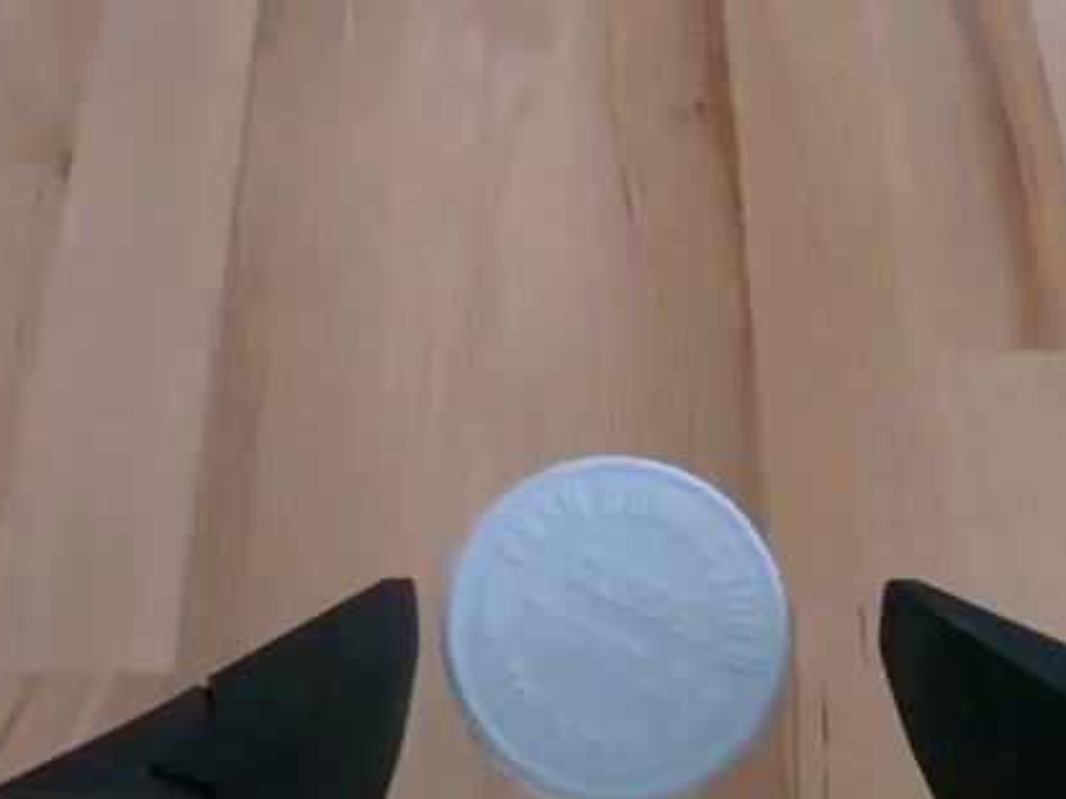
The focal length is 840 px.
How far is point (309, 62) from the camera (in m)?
0.24
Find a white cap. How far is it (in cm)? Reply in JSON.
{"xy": [617, 633], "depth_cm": 10.2}
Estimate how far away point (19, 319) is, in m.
0.22
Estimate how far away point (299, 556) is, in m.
0.20
